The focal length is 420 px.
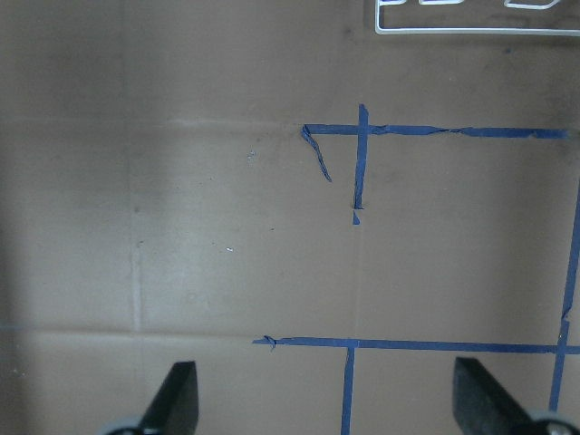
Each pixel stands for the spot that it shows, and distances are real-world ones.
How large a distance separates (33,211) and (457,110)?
47.6 centimetres

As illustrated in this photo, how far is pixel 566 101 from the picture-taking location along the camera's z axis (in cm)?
43.7

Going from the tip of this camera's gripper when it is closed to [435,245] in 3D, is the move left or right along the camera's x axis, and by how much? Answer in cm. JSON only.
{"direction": "right", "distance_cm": 14.6}

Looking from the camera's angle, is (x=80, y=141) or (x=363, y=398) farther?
(x=363, y=398)

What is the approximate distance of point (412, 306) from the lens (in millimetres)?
476

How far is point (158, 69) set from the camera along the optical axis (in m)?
0.443

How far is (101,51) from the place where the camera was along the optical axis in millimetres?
442

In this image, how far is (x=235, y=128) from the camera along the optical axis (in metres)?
0.451

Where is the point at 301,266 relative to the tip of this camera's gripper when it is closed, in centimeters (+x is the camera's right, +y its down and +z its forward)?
(-0.1, -0.2, 31.3)

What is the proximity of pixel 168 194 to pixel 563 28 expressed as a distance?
1.462 ft

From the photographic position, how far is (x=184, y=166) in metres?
0.459

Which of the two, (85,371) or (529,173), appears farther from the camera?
(85,371)

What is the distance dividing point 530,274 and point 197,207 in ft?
1.237

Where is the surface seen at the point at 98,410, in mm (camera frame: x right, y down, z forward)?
(-234, 234, 509)

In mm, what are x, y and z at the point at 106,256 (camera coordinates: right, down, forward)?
(-210, 44, 477)

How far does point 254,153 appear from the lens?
454 millimetres

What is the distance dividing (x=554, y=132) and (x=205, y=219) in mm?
384

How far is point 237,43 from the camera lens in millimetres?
437

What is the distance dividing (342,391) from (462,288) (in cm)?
18.4

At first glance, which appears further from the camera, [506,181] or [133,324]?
[133,324]

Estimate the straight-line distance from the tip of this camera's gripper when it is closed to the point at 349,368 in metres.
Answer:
0.355

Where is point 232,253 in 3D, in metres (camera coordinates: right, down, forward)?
(-0.067, 0.040, 0.473)

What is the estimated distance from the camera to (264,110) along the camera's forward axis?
44.7 cm

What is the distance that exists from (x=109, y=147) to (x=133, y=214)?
77 mm

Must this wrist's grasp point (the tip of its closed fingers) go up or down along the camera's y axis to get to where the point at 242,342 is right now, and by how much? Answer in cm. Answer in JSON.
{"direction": "down", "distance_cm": 8.7}
